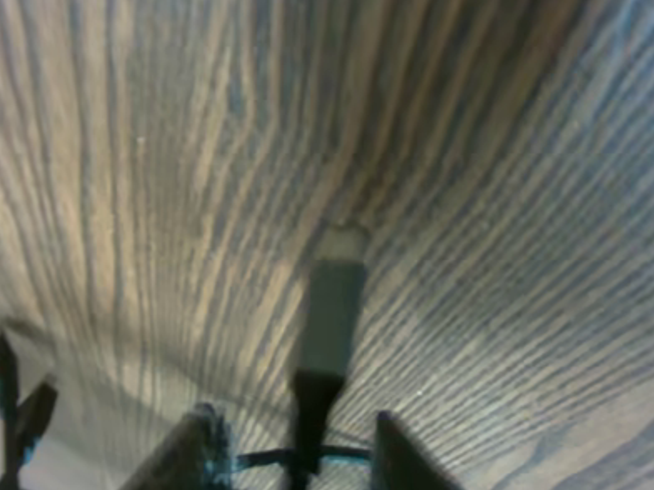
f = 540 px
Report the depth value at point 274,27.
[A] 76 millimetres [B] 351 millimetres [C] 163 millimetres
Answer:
A
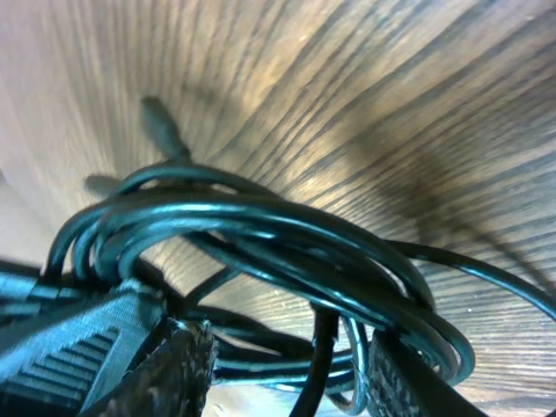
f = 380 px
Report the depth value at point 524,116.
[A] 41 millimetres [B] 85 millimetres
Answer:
B
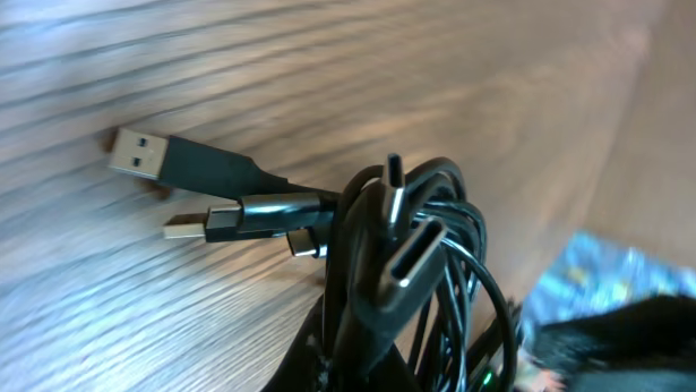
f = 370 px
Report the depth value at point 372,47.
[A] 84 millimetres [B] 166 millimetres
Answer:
B
